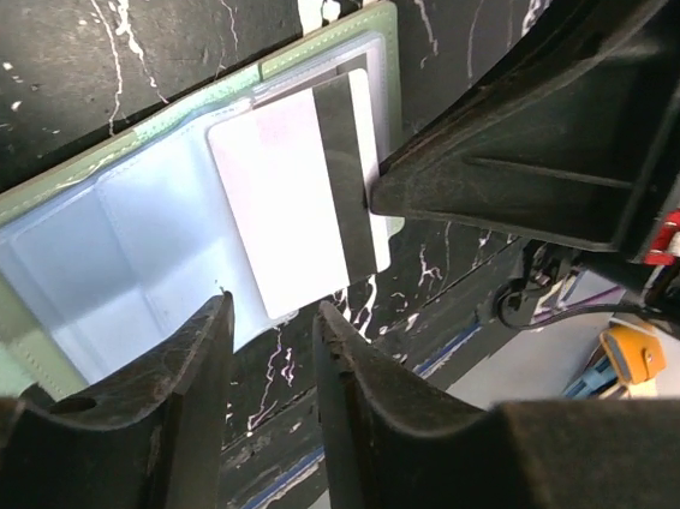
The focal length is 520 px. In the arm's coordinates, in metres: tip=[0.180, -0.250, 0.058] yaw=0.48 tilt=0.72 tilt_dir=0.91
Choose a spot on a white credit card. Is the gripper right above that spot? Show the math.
White credit card: at (296, 157)
Going straight down, the gripper lands at: (203, 247)
Error right in the picture ≈ 0.034 m
Error up in the picture ≈ 0.025 m
Picture right, in the arm's axes = (cos(yaw), sin(yaw)) = (cos(0.48), sin(0.48)) = (0.887, 0.462)
Picture up, in the arm's axes = (-sin(yaw), cos(yaw)) = (-0.462, 0.887)
Move = error right × picture right + error up × picture up = 0.034 × (0.887, 0.462) + 0.025 × (-0.462, 0.887) = (0.019, 0.038) m
Goal = tip + move = (0.180, -0.250) + (0.019, 0.038) = (0.199, -0.212) m
Length of the move = √(0.019² + 0.038²) = 0.042 m
Lined up (within 0.02 m)? 0.042 ≥ 0.02, so no
